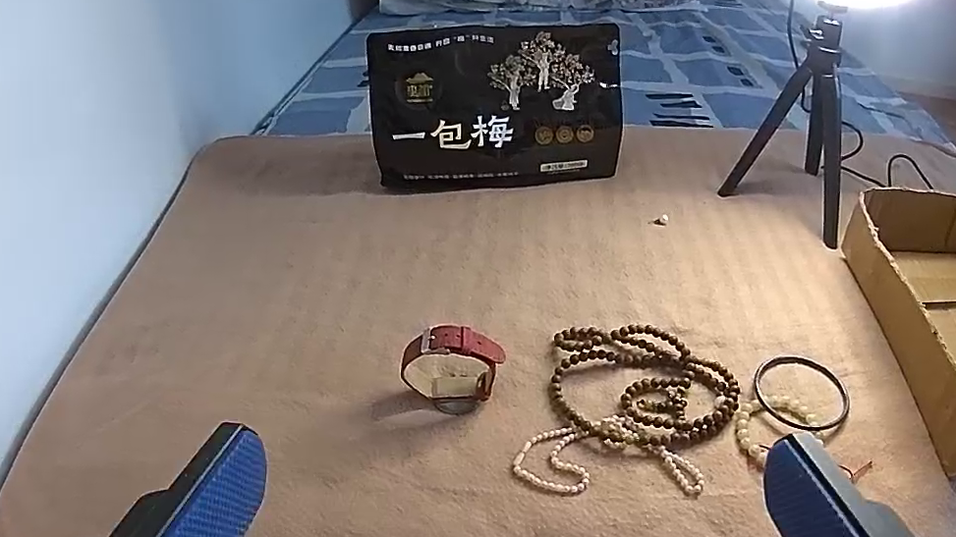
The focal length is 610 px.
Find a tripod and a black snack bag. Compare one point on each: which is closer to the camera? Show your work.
Tripod: pixel (824, 144), depth: about 48.2 cm
Black snack bag: pixel (464, 104), depth: about 53.8 cm
Compare the depths: 48.2 < 53.8
Closer: tripod
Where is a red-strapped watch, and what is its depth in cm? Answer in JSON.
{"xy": [447, 348], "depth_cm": 34.6}
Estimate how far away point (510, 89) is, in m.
0.538
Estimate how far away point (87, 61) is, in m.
0.422
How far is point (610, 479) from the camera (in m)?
0.324
